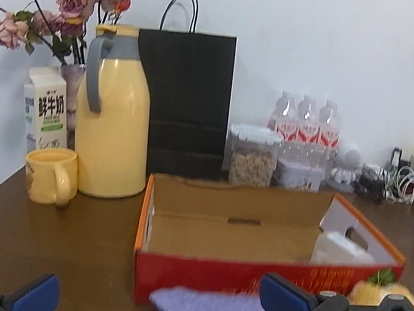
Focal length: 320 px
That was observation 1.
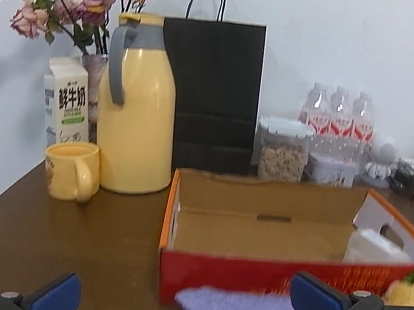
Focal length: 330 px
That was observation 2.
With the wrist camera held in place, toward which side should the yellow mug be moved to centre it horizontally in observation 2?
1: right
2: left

1

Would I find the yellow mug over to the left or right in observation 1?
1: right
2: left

2

